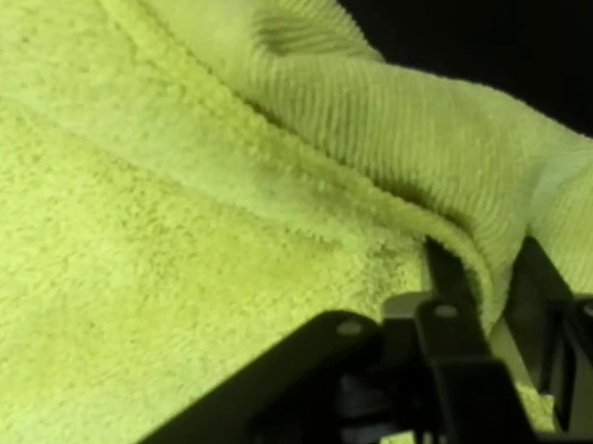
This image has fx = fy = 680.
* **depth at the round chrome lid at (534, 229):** Round chrome lid not found
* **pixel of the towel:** (42, 268)
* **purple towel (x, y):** Purple towel not found
